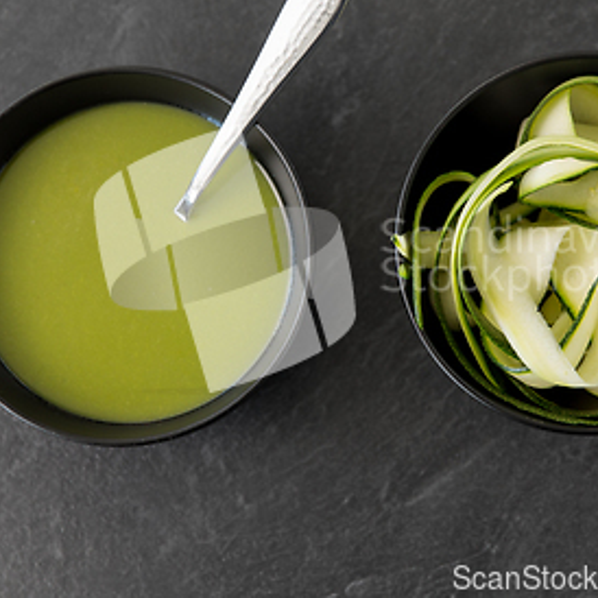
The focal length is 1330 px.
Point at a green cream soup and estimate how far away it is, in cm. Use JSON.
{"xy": [127, 267], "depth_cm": 56.4}
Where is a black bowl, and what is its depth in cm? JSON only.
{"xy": [498, 136], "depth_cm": 56.9}
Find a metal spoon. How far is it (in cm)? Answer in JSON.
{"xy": [278, 57], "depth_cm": 52.9}
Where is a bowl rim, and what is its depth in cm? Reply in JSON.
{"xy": [533, 417], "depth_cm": 53.2}
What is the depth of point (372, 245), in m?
0.593
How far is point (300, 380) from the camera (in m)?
0.595
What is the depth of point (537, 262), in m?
0.530
